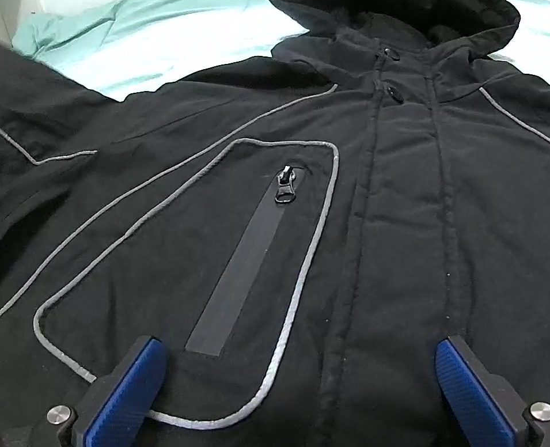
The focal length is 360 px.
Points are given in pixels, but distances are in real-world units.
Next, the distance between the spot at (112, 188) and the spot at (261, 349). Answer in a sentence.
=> From the spot at (112, 188) to the spot at (261, 349) it is 14.4 cm.
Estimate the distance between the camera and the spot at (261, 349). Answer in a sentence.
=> The scene depth at the spot at (261, 349) is 11.9 cm.
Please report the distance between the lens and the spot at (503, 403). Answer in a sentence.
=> The camera is separated from the spot at (503, 403) by 6.7 cm.
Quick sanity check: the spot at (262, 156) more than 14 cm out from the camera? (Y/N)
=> Y.
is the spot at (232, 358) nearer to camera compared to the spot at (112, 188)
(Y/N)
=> Y.
